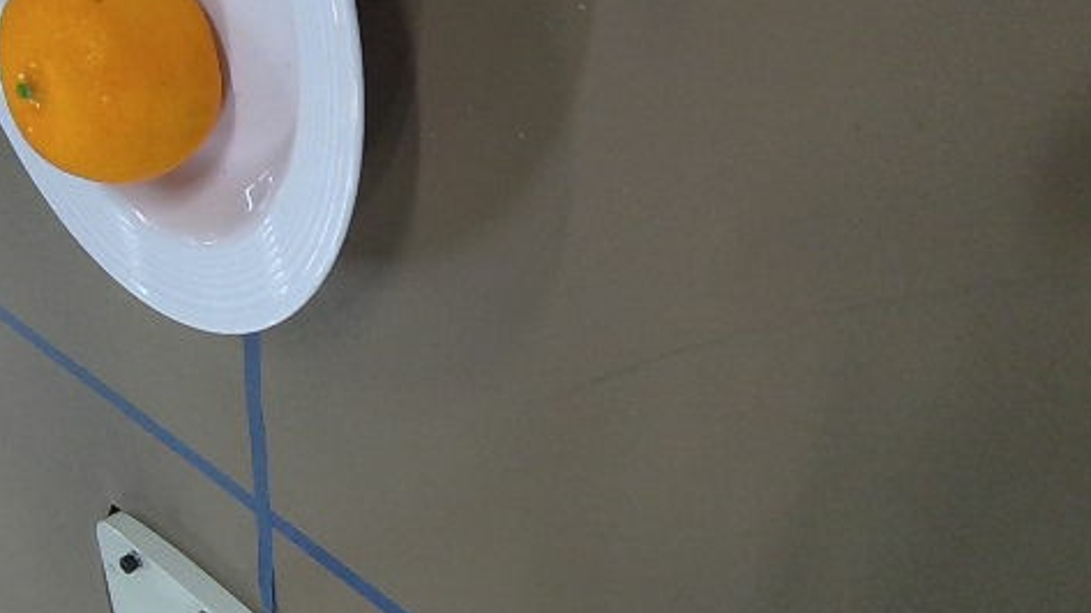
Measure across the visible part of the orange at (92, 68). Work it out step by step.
Real size ≈ 6.7 cm
Edge pixels: (3, 83), (215, 48)
Size in the image = √((215 - 3)² + (83 - 48)²) = 215 px
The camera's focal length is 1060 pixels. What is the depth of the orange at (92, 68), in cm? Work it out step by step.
Distance from the camera = focal length · real size / size in the image = 1060 · 6.7 / 215 = 33.0 cm
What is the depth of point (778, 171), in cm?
23.5
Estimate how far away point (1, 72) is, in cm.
34.2
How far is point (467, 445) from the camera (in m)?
0.35
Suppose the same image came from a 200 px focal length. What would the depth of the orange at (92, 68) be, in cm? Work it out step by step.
Distance from the camera = focal length · real size / size in the image = 200 · 6.7 / 215 = 6.2 cm
